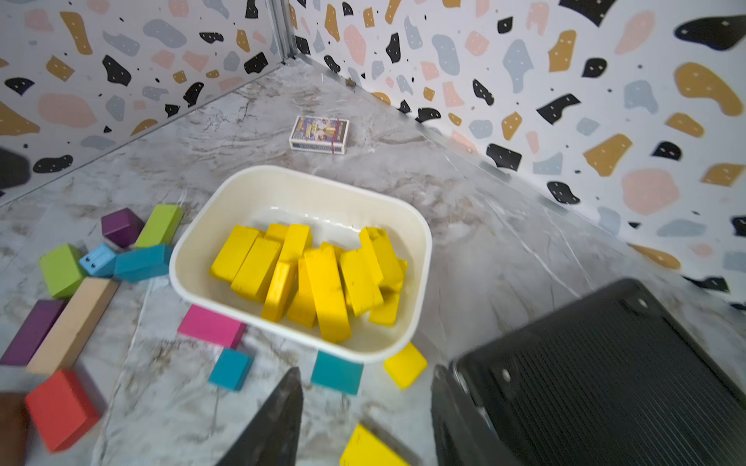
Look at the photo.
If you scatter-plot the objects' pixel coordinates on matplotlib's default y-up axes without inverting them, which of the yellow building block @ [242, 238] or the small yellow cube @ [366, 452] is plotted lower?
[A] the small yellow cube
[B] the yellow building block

[B] the yellow building block

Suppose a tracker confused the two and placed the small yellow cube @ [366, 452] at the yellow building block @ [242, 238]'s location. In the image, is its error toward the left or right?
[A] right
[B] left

[B] left

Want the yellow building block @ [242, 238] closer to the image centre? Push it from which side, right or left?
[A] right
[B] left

[B] left

